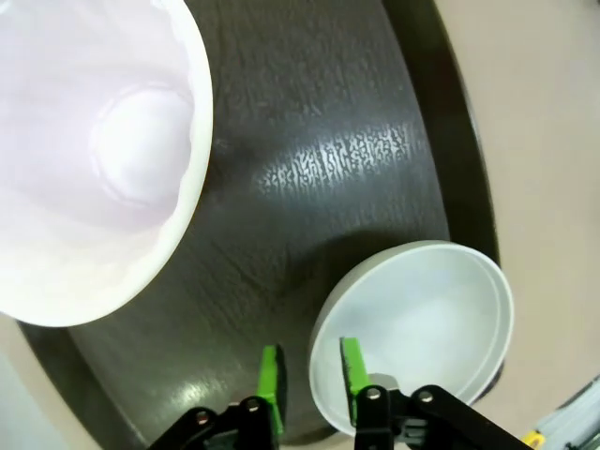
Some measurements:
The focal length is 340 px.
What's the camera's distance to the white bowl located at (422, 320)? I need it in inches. 7.1
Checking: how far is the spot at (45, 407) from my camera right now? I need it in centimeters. 18.5
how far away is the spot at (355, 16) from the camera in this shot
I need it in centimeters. 15.8
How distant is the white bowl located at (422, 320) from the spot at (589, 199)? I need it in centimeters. 18.6
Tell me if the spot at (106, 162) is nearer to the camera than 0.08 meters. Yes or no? No
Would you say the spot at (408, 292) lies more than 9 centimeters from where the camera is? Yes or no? Yes
